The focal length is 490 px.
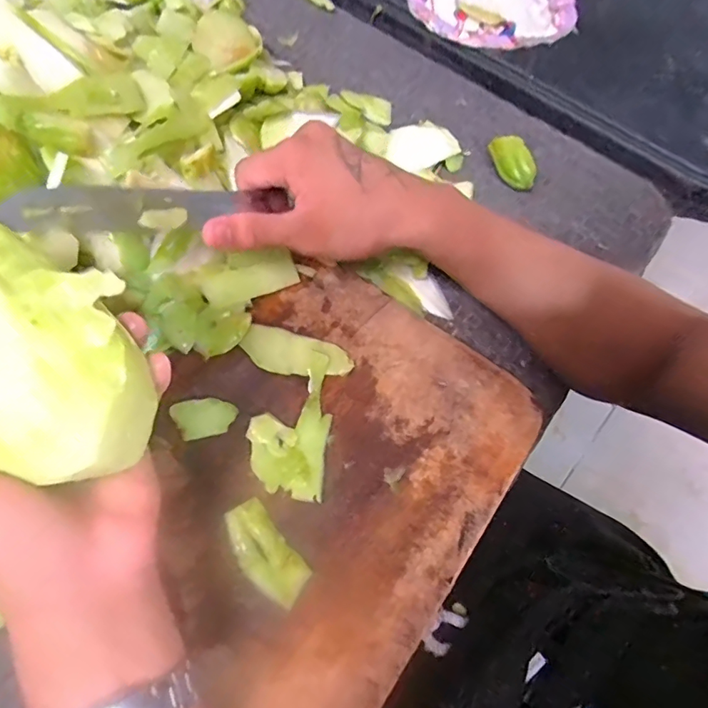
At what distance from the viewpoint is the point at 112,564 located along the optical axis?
219 millimetres

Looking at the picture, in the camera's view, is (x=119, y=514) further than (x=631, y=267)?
No

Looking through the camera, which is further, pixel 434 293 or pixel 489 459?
pixel 434 293

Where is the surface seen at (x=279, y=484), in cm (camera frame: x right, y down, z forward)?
(-4.7, 8.1, 30.9)

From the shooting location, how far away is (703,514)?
3.434 ft

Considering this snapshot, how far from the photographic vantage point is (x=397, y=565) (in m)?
0.296

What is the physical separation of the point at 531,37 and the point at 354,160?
0.386 m

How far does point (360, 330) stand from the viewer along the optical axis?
35.9 cm

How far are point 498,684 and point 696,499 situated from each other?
87.5 cm

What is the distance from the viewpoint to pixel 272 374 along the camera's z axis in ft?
1.114

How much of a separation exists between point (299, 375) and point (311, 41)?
1.348ft

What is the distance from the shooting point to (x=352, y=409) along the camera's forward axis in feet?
1.102

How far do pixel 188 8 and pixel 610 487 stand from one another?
1.177 metres

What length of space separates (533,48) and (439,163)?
0.684 ft

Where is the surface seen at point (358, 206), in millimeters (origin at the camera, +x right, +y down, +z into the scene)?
(3, -92, 308)

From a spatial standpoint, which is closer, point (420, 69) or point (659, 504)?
point (420, 69)

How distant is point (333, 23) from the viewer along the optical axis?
554mm

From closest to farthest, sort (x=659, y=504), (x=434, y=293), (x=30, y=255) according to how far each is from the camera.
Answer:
(x=30, y=255)
(x=434, y=293)
(x=659, y=504)

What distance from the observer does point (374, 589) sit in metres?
0.289

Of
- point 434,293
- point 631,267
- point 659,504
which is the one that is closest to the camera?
point 434,293

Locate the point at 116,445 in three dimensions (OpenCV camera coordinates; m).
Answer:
(-0.103, 0.040, 0.215)

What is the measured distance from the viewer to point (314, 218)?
0.304 metres

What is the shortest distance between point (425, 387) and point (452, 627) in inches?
11.42
